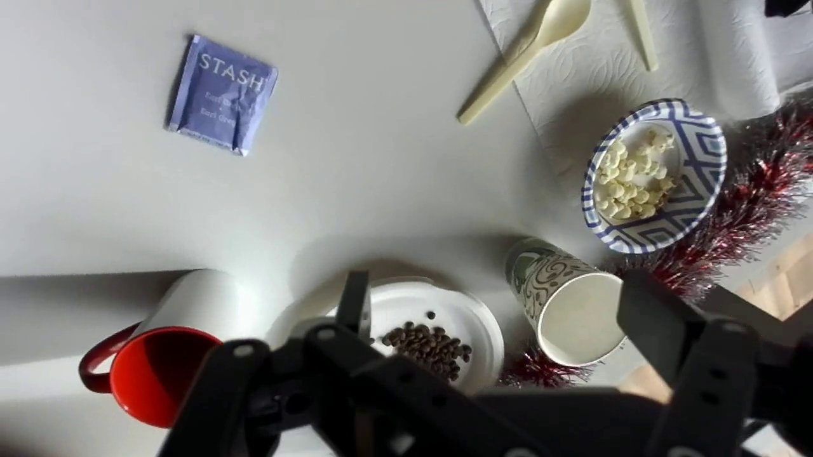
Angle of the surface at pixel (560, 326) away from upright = 33 degrees
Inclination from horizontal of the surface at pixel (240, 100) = 2 degrees
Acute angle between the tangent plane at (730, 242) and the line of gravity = 77 degrees
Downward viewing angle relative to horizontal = 66 degrees
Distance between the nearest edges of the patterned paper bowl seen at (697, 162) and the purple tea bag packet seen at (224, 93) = 27.0 centimeters
